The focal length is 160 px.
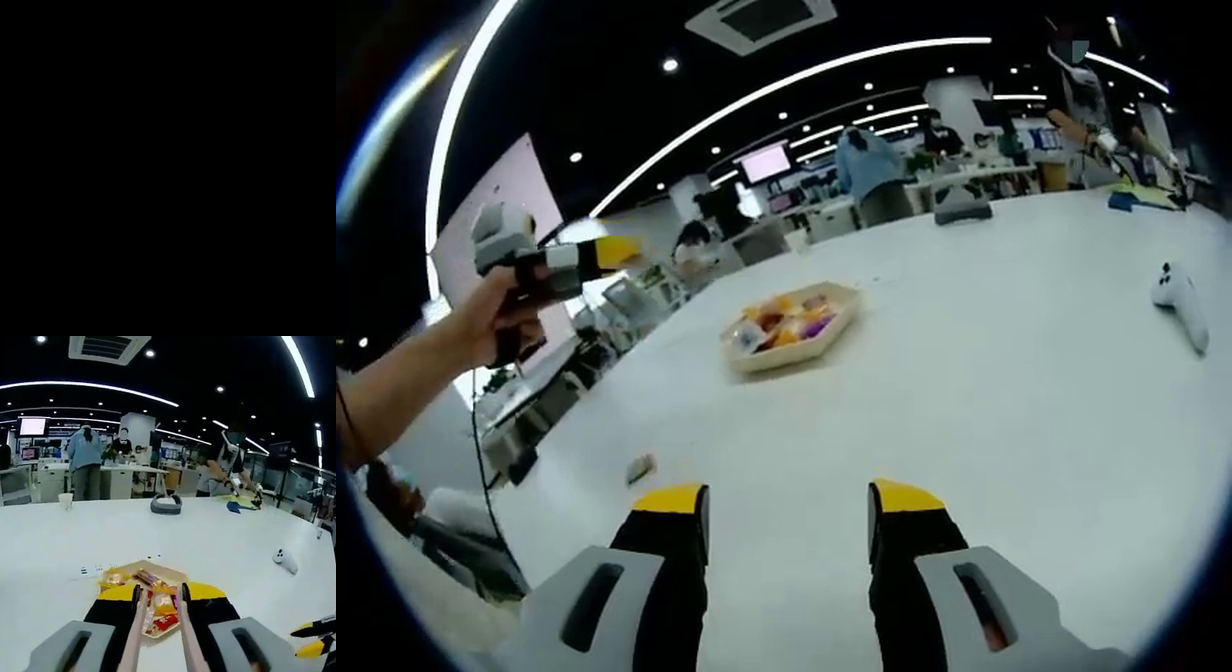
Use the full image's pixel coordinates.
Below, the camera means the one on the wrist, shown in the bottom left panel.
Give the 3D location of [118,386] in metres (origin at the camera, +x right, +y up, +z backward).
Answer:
(-1.012, 2.569, -2.748)

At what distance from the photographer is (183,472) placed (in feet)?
15.553

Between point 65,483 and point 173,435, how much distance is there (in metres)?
4.334

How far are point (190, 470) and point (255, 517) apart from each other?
12.712 ft

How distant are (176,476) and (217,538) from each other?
13.478 feet

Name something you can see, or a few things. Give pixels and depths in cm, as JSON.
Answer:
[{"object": "snack tray", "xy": [163, 607], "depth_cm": 26.9}]

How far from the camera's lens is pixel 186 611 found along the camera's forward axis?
7.2 cm

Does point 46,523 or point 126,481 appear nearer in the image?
point 46,523

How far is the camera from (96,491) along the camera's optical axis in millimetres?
2192

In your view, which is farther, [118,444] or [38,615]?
[118,444]

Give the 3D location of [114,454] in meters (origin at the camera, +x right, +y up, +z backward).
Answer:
(-1.023, 0.967, -2.926)

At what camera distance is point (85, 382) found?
2336 millimetres

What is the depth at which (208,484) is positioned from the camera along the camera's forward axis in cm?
160.5

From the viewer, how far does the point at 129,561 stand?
0.431 metres

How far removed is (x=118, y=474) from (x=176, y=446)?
3423 millimetres

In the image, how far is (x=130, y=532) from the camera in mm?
593

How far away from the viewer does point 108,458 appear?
9.425ft
